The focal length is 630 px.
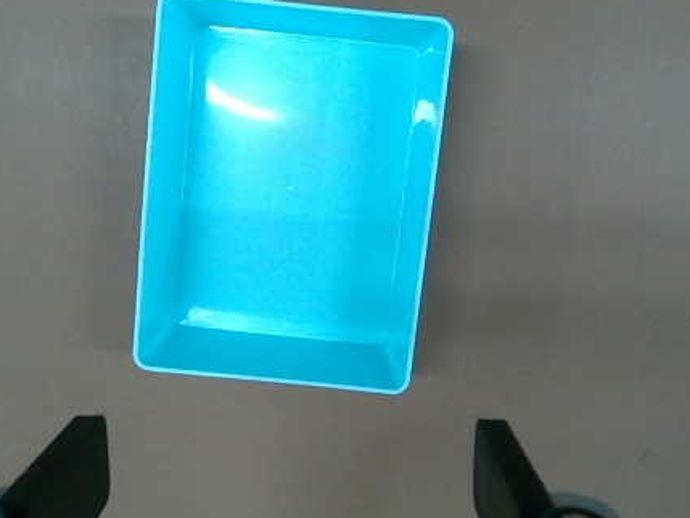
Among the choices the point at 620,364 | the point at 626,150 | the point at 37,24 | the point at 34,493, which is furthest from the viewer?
the point at 620,364

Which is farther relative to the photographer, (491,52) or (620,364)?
(620,364)

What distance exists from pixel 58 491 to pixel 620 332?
24.87 inches

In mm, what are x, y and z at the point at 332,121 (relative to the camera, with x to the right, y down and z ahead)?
(-13, -135, 605)

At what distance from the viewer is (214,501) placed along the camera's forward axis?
673mm

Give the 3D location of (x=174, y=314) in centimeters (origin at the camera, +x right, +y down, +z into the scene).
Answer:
(-17.0, 5.5, 62.3)

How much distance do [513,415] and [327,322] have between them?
22.1cm

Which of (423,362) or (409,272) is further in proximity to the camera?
(423,362)

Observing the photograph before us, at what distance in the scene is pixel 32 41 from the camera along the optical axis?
57.8 cm

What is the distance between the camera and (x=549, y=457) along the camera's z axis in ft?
2.23

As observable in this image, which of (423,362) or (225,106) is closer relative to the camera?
(225,106)

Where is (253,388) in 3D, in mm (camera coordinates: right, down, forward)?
(-95, 133, 652)

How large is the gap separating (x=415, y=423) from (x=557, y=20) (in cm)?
43.1

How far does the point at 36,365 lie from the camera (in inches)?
25.12

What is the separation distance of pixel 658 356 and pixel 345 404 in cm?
33.1

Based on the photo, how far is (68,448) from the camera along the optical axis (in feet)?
0.44

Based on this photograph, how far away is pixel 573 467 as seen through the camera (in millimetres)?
683

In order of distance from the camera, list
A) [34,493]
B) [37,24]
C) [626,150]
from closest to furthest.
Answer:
[34,493] → [37,24] → [626,150]

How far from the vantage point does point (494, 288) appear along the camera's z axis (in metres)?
0.64

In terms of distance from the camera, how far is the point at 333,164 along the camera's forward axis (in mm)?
613

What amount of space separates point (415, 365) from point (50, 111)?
44.5 centimetres

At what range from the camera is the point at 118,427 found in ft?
2.15

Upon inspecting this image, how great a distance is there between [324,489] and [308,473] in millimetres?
25
